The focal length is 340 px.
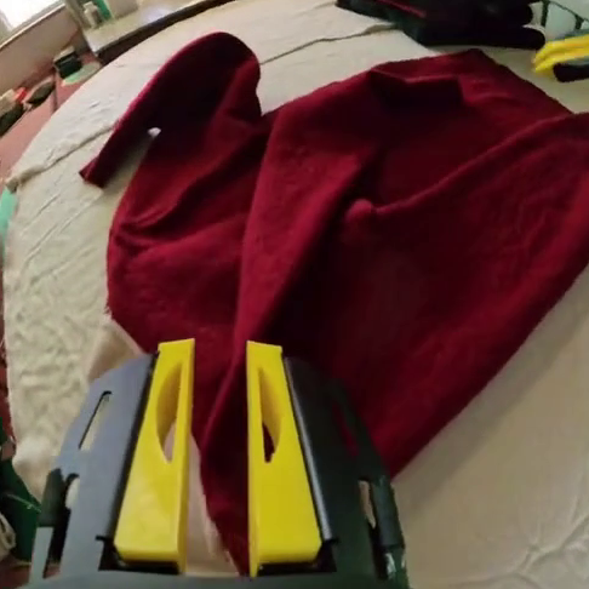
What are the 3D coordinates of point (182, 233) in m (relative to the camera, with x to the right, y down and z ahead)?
(-0.121, -0.070, 0.362)

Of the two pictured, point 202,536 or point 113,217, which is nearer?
point 202,536

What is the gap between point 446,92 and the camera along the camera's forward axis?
16.04 inches

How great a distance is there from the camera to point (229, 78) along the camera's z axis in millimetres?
442

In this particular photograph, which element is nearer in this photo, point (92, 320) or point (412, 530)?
point (412, 530)

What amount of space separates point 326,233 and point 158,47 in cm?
83.3

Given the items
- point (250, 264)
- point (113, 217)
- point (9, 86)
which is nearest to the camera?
point (250, 264)

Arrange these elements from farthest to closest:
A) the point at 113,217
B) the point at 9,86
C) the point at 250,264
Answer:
the point at 9,86
the point at 113,217
the point at 250,264

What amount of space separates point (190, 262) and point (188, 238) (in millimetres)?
38

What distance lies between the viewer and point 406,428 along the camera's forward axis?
22.4 centimetres

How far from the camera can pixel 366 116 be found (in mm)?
388

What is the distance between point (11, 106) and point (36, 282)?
128.1cm

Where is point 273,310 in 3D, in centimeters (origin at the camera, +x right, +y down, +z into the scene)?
(-1.5, 1.2, 25.2)

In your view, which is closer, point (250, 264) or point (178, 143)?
point (250, 264)

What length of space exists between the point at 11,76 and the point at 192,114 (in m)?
1.536

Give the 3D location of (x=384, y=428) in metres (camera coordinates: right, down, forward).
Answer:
(0.066, 0.091, 0.226)

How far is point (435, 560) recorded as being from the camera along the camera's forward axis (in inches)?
7.78

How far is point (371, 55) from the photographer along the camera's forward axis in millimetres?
549

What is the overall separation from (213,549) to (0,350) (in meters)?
0.371

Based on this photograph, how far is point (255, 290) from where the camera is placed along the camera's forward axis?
26.5 centimetres

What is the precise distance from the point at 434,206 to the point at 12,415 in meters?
0.493

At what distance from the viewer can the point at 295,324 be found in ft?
0.890

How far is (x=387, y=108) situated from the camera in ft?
1.321
